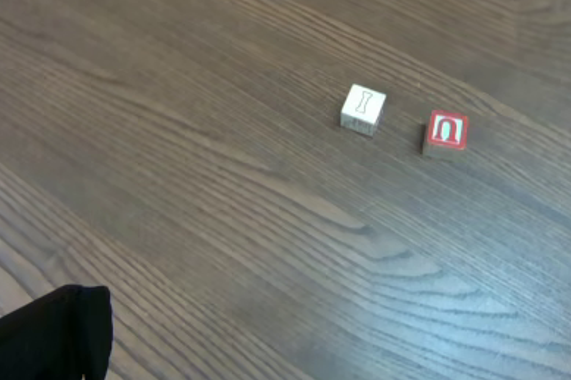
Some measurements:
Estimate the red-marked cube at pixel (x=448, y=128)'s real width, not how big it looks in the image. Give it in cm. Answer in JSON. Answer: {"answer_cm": 3.3}
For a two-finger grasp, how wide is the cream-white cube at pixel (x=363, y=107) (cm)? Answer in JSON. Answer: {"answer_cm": 3.2}
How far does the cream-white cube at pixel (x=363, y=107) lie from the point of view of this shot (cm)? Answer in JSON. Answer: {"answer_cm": 39.8}
